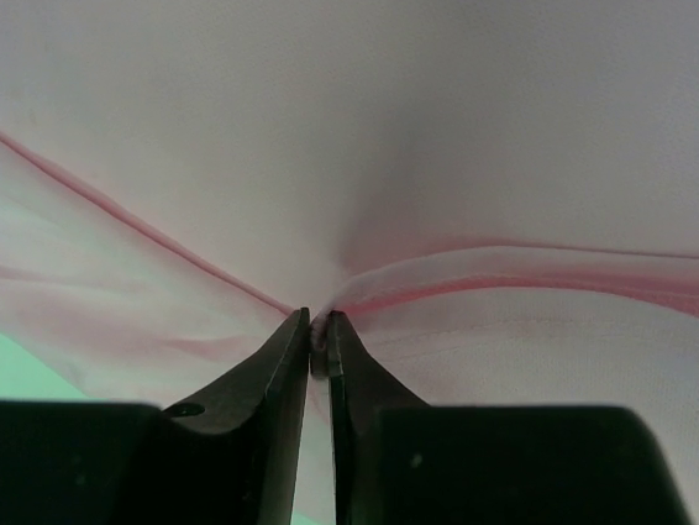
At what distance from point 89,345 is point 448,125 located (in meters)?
0.21

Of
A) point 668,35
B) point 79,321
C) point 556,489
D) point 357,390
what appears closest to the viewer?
point 556,489

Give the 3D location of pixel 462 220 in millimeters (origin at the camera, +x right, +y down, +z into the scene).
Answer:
(33, -12, 145)

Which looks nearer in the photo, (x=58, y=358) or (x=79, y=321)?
(x=79, y=321)

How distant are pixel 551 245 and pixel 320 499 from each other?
18.7 cm

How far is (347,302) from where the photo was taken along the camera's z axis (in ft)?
0.56

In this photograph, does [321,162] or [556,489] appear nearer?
[556,489]

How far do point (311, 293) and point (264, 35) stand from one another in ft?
0.28

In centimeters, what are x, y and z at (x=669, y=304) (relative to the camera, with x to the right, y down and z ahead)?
(9.1, 1.2, 13.8)

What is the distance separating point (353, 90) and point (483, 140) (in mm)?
38

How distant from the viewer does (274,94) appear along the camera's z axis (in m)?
0.14

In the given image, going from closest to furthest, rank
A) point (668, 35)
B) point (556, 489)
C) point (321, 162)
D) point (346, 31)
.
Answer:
1. point (556, 489)
2. point (668, 35)
3. point (346, 31)
4. point (321, 162)

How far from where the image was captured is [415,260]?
0.15 meters

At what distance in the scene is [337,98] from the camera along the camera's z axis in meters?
0.14

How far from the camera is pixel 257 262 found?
179 mm

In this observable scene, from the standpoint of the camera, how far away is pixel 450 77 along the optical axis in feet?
0.41

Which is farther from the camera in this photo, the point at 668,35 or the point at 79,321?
the point at 79,321

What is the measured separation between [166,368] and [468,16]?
201 millimetres

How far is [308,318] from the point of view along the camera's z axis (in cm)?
16.4

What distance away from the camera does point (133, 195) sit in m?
0.18

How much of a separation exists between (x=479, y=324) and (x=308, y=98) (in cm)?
9.0

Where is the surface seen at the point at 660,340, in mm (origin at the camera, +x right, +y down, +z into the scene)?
(93, 23, 145)

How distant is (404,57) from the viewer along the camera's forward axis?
12.7 cm
